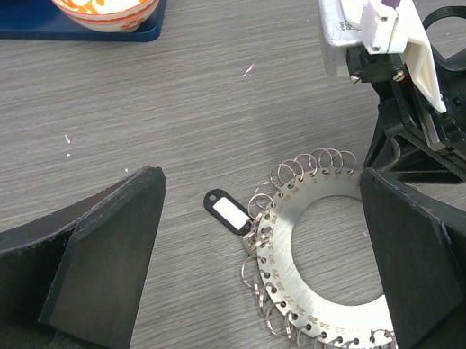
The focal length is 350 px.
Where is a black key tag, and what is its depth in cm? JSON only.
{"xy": [228, 211], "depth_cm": 28.5}
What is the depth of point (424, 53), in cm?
16.3
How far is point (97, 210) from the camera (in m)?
0.100
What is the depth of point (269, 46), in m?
0.399
